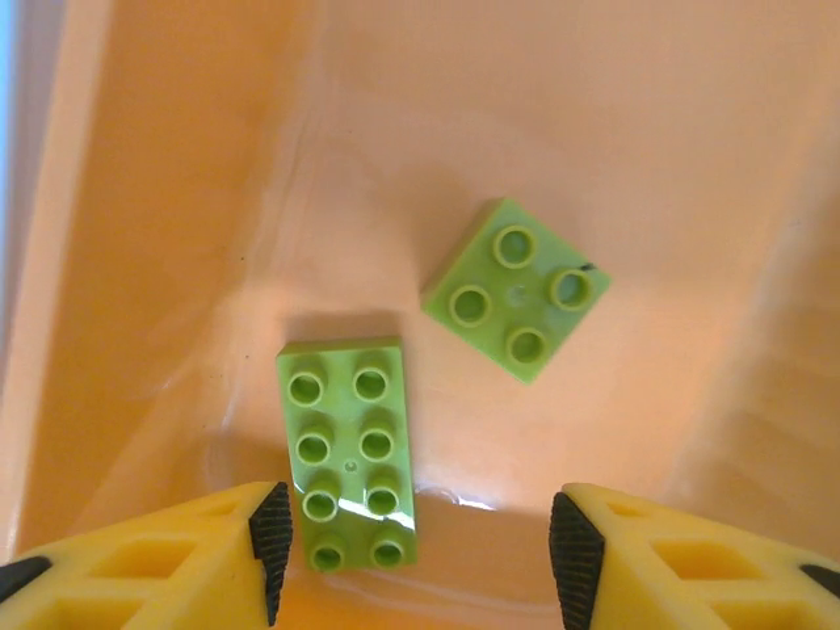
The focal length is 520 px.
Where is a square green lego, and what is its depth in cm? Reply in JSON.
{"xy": [516, 299], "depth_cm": 11.6}
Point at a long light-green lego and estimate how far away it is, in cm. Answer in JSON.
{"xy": [348, 453], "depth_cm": 13.3}
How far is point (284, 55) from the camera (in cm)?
11.3
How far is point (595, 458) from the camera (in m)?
0.146
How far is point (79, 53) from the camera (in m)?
0.065
